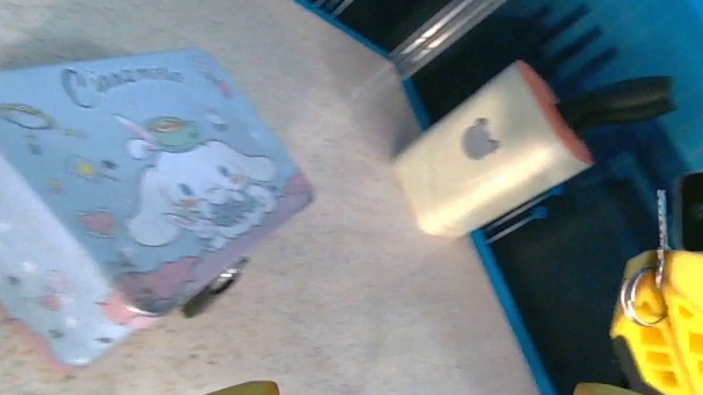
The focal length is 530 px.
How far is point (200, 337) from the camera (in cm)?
32.9
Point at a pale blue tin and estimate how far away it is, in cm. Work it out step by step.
Location: (120, 190)
Edges: (49, 66), (186, 303)
Size in the image = √((186 − 49)² + (303 − 66)²) = 274 px
True size ≈ 13.1 cm
Depth = focal length × true size ÷ size in the image = 530 × 13.1 ÷ 274 = 25.3 cm
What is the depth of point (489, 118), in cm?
60.8
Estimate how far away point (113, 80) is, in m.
0.276
